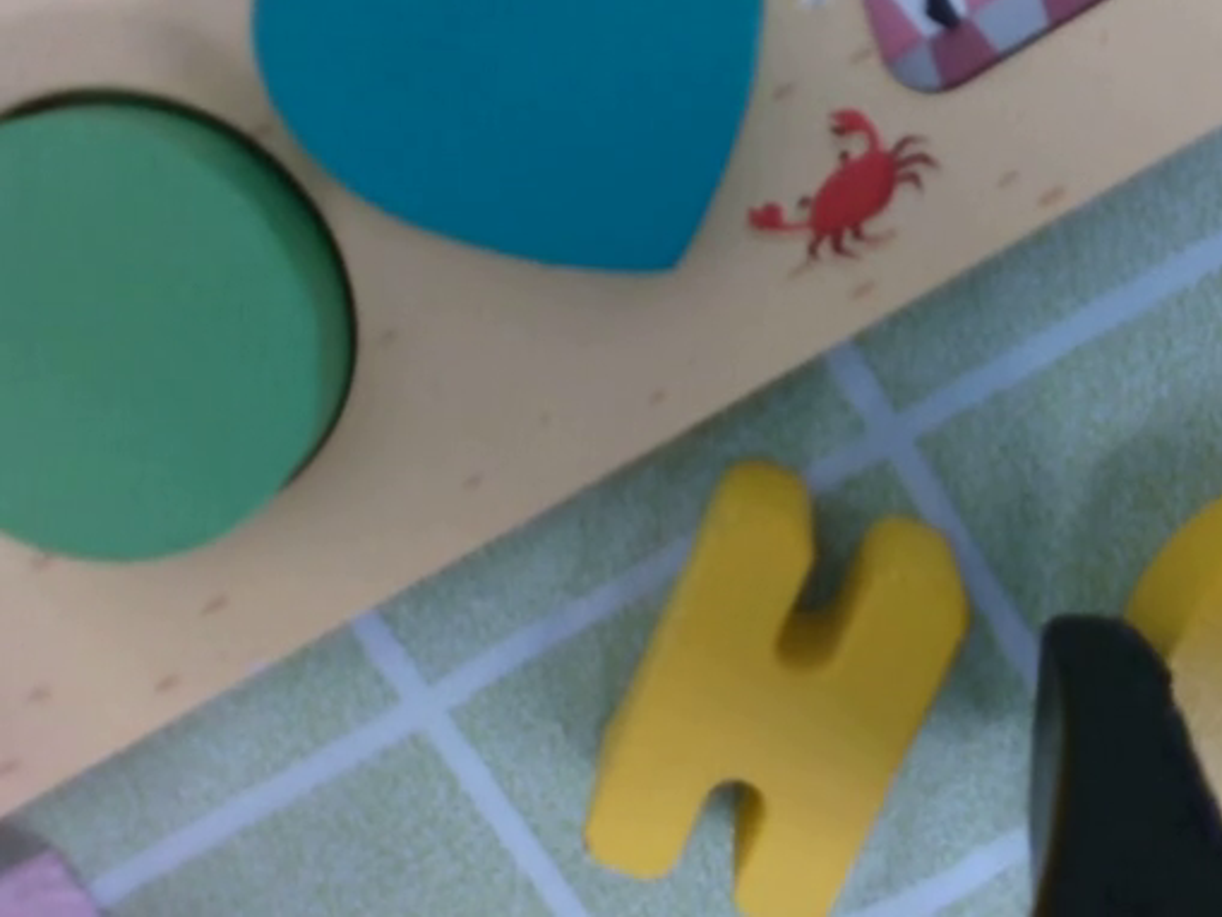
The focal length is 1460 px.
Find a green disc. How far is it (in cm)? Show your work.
Position in the image: (174, 282)
Endpoints: (176, 111), (176, 550)
Size in the image = 550 - 111 = 439 px
Real size ≈ 3.2 cm
Distance from the camera = focal length × real size / size in the image = 1460 × 3.2 / 439 = 10.6 cm
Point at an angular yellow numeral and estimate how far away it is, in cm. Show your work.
Position in the image: (786, 702)
Endpoints: (652, 644), (901, 758)
Size in the image = √((901 - 652)² + (758 - 644)²) = 274 px
Real size ≈ 2.2 cm
Distance from the camera = focal length × real size / size in the image = 1460 × 2.2 / 274 = 11.7 cm
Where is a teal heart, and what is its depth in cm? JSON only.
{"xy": [510, 51], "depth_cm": 10.0}
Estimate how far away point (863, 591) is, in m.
0.113
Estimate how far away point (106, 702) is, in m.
0.120
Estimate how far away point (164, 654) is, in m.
0.118
